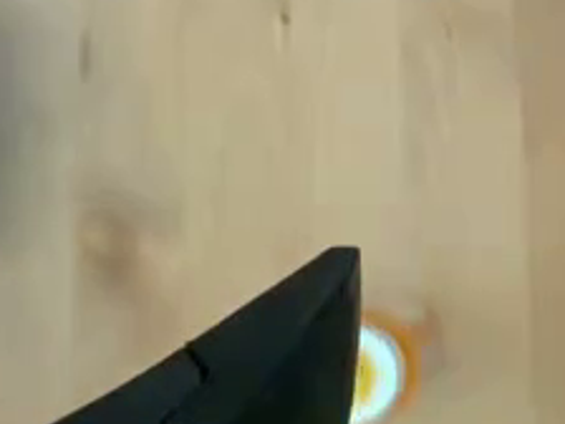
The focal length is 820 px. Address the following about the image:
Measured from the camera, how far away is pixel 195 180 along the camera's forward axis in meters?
0.350

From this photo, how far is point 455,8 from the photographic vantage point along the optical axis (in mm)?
326

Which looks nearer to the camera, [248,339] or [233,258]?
[248,339]

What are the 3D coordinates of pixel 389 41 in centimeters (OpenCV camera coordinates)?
(4.5, -7.0, 33.2)

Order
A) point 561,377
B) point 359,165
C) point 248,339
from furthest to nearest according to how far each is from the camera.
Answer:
point 359,165 > point 561,377 > point 248,339

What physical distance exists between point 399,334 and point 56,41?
194 mm

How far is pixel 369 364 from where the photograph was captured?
9.04 inches

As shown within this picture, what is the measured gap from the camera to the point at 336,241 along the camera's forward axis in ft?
1.095

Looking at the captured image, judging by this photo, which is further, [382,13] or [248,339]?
[382,13]

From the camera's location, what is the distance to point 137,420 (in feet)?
0.215

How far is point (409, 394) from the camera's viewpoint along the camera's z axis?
32.1 centimetres

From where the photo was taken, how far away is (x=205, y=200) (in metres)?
0.349

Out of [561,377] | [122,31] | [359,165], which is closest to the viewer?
[561,377]

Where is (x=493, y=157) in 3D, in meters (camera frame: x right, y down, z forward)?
(0.084, -0.022, 0.319)

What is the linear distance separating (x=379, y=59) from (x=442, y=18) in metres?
0.031

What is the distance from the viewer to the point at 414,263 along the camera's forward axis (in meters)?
0.325

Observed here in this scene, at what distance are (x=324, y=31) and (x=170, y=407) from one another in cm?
28.8

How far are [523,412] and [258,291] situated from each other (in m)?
0.115

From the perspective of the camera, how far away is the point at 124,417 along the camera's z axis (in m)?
0.066

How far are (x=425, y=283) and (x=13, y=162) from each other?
0.600 ft

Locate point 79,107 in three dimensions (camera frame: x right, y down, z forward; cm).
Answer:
(-8.4, -4.5, 36.5)
